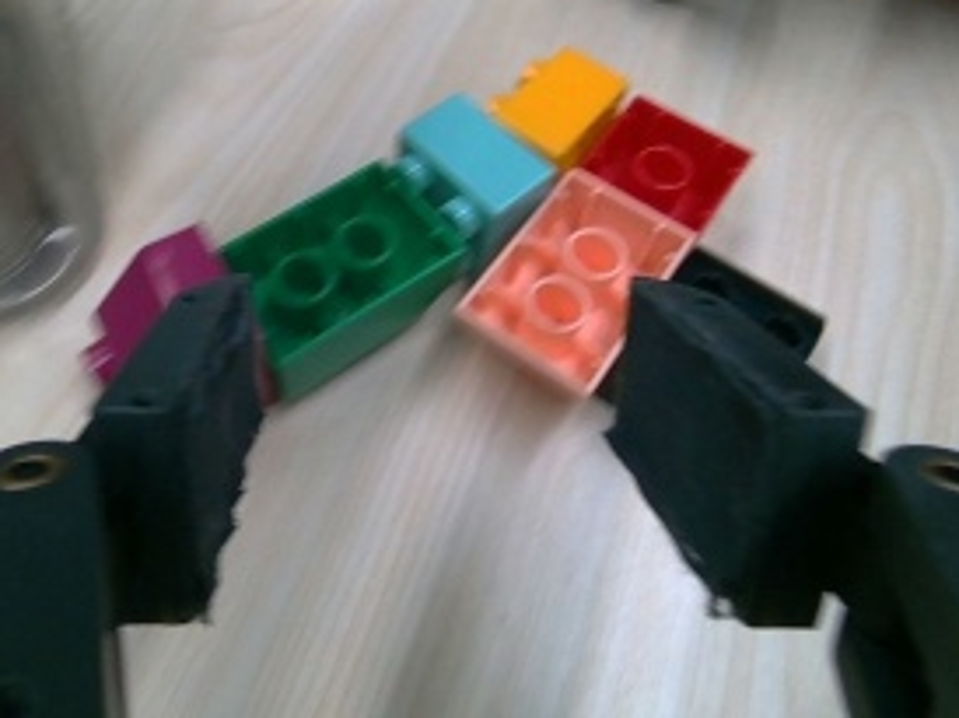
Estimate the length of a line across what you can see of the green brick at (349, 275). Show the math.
Physical size: about 3.7 cm
Endpoints: (306, 199), (387, 343)
Size in pixels = sqrt((387 - 306)^2 + (343 - 199)^2) = 165 px
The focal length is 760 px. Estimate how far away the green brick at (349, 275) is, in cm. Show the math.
Depth = focal length * physical size / size in pixels = 760 * 3.7 / 165 = 17.0 cm
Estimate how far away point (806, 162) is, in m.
0.209
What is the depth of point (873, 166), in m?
0.209
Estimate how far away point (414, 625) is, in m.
0.150
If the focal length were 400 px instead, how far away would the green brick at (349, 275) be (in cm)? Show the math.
Depth = focal length * physical size / size in pixels = 400 * 3.7 / 165 = 9.0 cm
